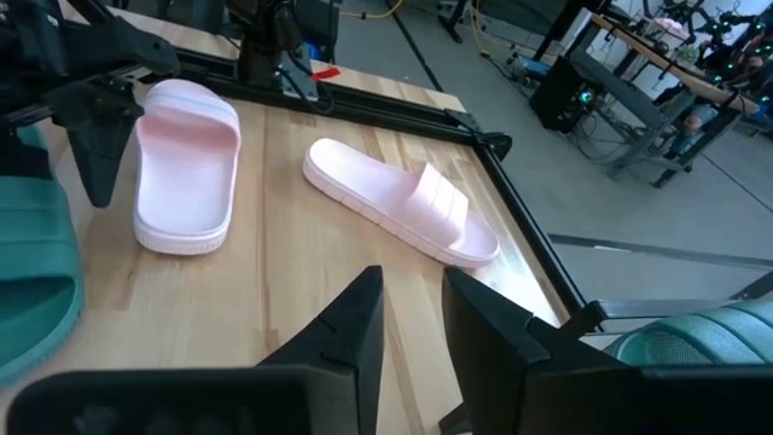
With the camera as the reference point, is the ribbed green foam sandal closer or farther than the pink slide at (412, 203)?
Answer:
closer
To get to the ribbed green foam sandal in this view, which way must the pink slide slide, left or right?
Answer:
left
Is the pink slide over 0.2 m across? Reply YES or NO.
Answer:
NO
